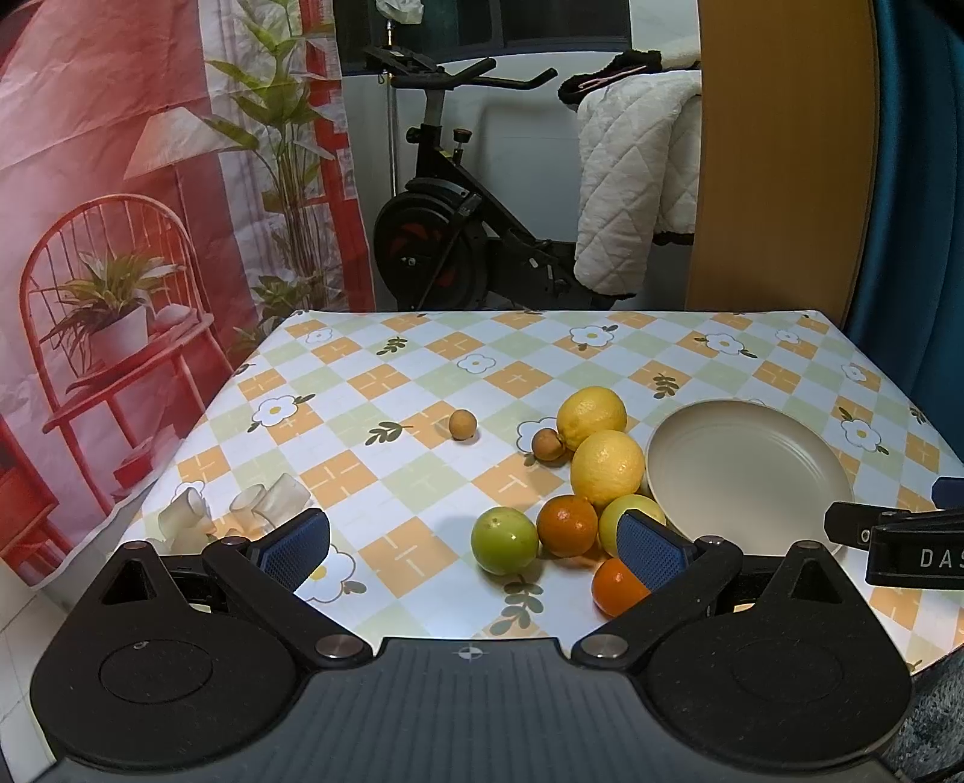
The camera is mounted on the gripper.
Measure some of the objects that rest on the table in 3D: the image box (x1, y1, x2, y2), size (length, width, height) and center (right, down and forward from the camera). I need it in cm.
green apple: [471, 507, 539, 576], [4.3, 3.1, 4.5], [1.6, 10.5, 28.8] cm
orange fruit: [537, 494, 598, 558], [3.9, 3.1, 3.8], [6.0, 9.8, 29.8] cm
yellow lemon: [571, 430, 645, 508], [5.4, 4.2, 5.1], [9.3, 6.7, 32.7] cm

